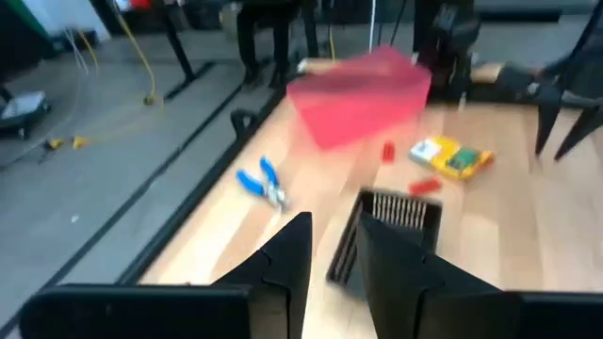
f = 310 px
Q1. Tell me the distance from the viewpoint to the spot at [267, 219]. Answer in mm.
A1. Close to 512 millimeters.

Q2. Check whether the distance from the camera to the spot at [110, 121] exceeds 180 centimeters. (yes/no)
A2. yes

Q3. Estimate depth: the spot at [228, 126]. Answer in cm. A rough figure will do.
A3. Roughly 242 centimeters from the viewpoint.

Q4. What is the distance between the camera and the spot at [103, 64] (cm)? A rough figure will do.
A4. About 389 centimeters from the camera.

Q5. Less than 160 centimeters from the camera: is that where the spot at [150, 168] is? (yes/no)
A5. no

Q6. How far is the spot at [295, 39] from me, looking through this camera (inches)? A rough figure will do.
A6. The camera is 115 inches from the spot at [295, 39].

